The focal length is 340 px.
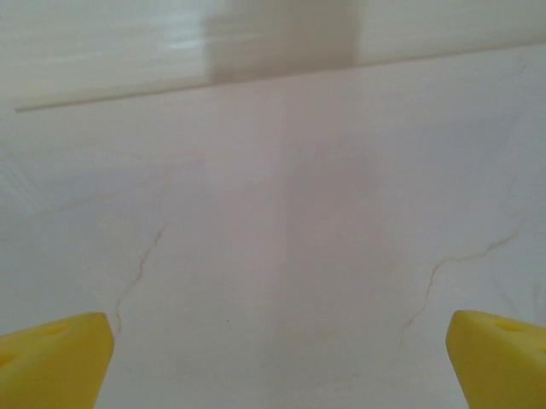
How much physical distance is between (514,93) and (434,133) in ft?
0.415

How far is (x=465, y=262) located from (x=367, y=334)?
0.303ft

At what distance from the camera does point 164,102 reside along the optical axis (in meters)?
0.401

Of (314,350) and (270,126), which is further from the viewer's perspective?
(270,126)

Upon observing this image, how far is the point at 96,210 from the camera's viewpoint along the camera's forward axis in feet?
0.953

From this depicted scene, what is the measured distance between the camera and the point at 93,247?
10.38 inches

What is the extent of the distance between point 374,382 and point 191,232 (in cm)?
16.6

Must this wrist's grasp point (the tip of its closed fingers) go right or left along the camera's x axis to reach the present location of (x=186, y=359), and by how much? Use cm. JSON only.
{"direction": "left", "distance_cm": 5.5}

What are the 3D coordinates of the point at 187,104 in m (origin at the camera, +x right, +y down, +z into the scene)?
(-0.102, -0.118, 0.395)

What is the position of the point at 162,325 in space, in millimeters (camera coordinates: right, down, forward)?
(-73, 79, 219)

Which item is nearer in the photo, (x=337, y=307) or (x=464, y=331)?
(x=464, y=331)

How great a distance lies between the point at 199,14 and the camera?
1.232 feet

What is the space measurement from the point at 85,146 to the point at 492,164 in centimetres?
40.1

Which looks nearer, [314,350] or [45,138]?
[314,350]

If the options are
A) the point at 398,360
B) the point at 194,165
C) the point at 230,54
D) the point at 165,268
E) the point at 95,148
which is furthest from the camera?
the point at 230,54

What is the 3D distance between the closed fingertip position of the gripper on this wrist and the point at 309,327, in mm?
128

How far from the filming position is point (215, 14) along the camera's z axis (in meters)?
0.377

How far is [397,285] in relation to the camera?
228 mm

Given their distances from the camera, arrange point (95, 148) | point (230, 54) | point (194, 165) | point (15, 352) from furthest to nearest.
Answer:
point (230, 54) > point (95, 148) > point (194, 165) > point (15, 352)

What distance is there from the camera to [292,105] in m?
0.381

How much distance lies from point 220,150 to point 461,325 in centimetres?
28.1

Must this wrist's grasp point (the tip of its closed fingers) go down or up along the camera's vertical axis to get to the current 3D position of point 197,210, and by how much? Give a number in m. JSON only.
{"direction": "up", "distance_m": 0.029}

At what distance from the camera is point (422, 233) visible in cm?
25.5

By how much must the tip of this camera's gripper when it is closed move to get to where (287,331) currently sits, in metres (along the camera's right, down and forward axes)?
(0.007, 0.045, 0.118)

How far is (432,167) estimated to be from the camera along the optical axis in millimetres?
302

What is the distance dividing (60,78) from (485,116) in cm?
48.6

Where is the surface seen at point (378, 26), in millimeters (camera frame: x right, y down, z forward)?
(131, -222, 416)
